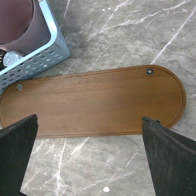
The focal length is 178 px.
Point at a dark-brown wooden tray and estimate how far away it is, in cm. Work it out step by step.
Location: (94, 94)
Edge pixels: (87, 72), (95, 136)
Apparent size = √((95 − 87)² + (136 − 72)²) = 64 px
True size ≈ 10.3 cm
Distance = focal length × true size / apparent size = 178 × 10.3 / 64 = 28.6 cm
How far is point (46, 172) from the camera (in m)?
0.316
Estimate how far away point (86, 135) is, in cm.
28.6
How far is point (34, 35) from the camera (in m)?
0.253
